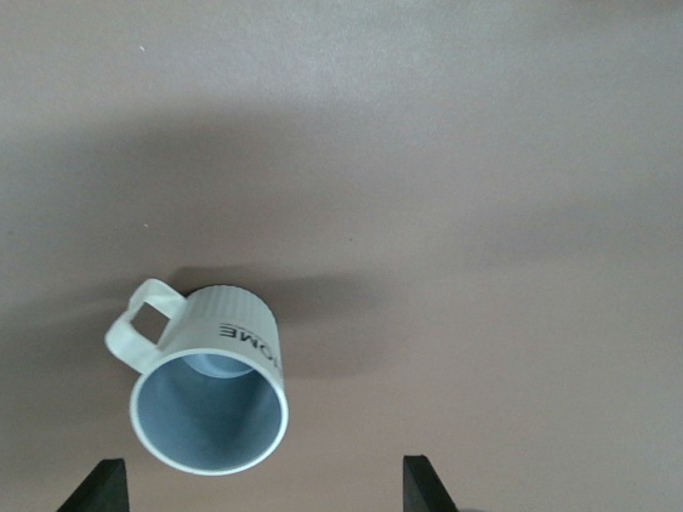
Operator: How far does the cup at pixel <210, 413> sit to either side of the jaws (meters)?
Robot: It comes to 0.046 meters to the left.
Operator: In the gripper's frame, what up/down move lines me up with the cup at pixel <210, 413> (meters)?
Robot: The gripper should go 0.038 meters down.
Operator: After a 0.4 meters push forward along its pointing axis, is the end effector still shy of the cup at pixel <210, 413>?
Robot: No.
